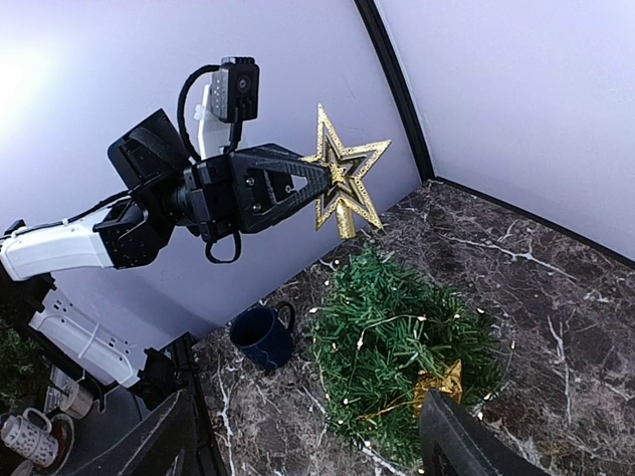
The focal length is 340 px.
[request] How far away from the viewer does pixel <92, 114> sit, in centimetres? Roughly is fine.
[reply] Its depth is about 50 cm.
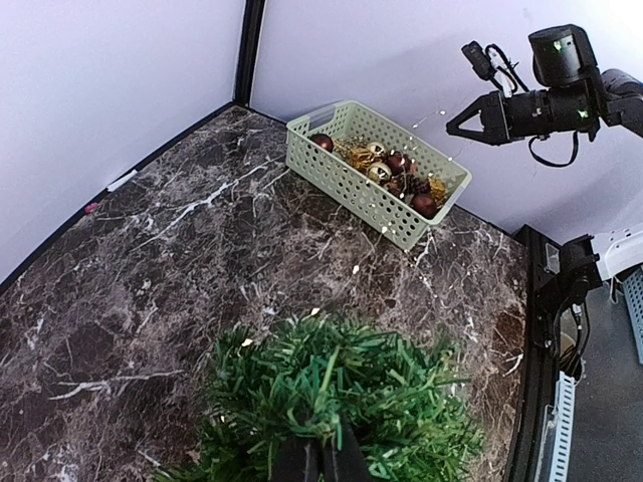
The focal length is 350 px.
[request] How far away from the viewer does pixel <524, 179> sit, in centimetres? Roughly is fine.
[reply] Its depth is about 62 cm.
